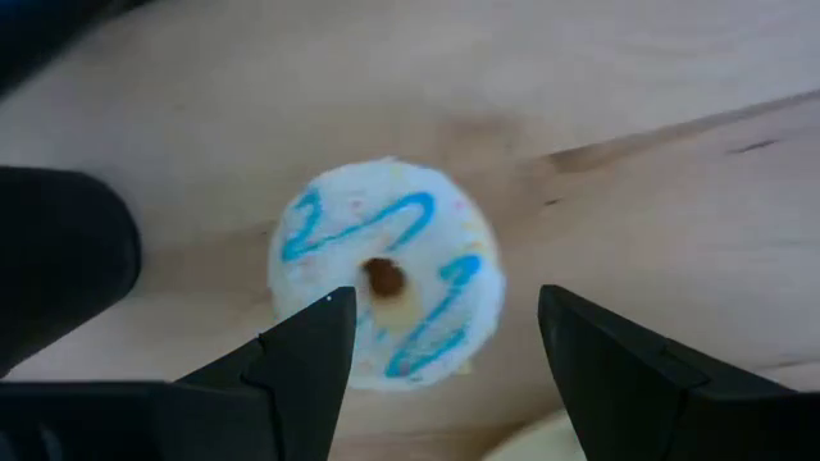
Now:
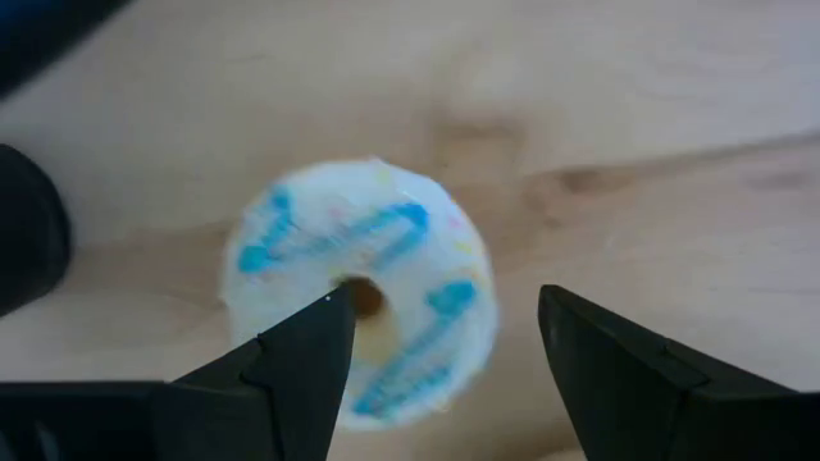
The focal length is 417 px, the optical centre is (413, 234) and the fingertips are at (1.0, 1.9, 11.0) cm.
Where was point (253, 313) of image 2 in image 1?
[294, 297]
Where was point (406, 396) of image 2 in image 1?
[430, 358]
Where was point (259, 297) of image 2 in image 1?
[299, 283]
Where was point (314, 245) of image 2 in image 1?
[342, 234]
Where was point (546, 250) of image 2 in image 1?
[544, 223]
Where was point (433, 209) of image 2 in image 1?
[440, 196]
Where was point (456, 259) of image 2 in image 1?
[463, 237]
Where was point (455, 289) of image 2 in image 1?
[464, 263]
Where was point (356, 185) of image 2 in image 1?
[373, 180]
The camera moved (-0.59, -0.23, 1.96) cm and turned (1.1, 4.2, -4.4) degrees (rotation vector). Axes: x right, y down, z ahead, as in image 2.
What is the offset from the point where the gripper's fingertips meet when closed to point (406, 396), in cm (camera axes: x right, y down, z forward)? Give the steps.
In image 1: (430, 358)
Lens distortion: small
Without the rotation = (430, 358) rotated by (-1.1, -4.2, 4.4) degrees = (390, 367)
Shift in y = 367 - 396 = -29 px
Pixels from centre = 367 - 234 = 133 px
Depth = (focal length · move down - pixels from centre · move ahead) / shift = (417 · (-0.23) - 133 · 1.96) / (-29) = (-95.91 - 260.68) / (-29) = -356.59 / (-29) = 12.3 cm
Right of the camera = (x - centre x) · depth / focal length = (406 - 413) · 12.3 / 417 = -0.2 cm
Down from the camera = (y - centre y) · depth / focal length = (396 - 234) · 12.3 / 417 = 4.8 cm
From the fingertips = (right, down, depth) - fingertips = (-0.2, 4.8, 12.3) - (1.0, 1.9, 11.0) = (-1.2, 2.9, 1.3) cm
If I closed now, would that point be between the fingertips? no
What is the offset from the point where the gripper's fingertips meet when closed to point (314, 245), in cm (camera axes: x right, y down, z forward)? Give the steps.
In image 1: (342, 234)
Lens distortion: small, but the shift is too small to rely on once the turn is undone
Estimated depth ≈ 11.1 cm
Right of the camera = (x - centre x) · depth / focal length = (314 - 413) · 11.1 / 417 = -2.6 cm
Down from the camera = (y - centre y) · depth / focal length = (245 - 234) · 11.1 / 417 = 0.3 cm
From the fingertips = (right, down, depth) - fingertips = (-2.6, 0.3, 11.1) - (1.0, 1.9, 11.0) = (-3.6, -1.6, 0.1) cm
If I closed now, would that point be between the fingertips? maybe
